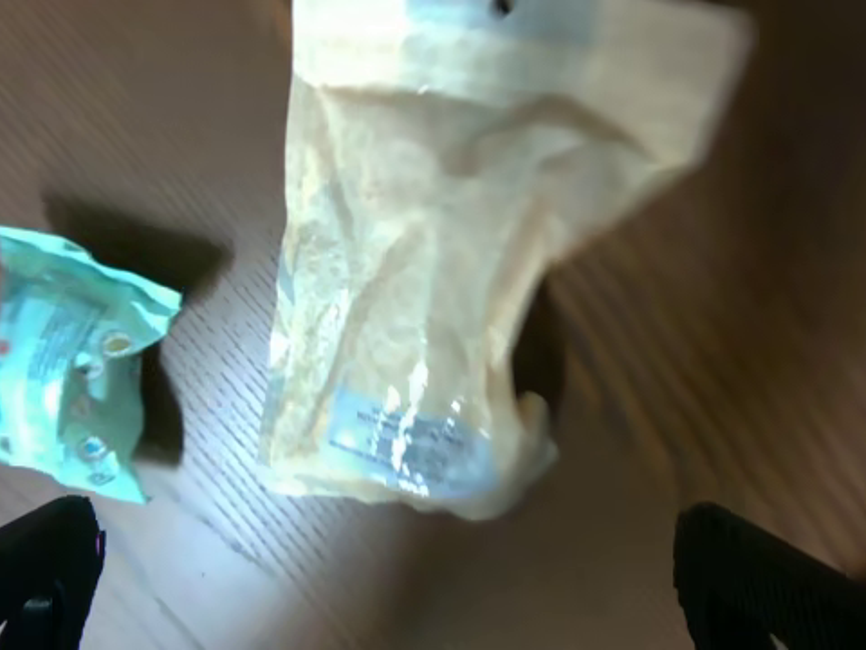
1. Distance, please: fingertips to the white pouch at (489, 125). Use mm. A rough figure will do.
156
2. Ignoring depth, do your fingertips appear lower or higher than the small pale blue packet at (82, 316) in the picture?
lower
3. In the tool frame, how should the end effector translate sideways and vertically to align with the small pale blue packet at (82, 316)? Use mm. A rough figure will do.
117 left and 23 down
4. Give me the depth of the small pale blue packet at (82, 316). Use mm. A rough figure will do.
224
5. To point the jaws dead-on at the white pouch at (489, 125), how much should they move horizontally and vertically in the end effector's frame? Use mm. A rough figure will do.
36 right and 45 up
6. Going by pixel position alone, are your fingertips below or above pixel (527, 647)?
above
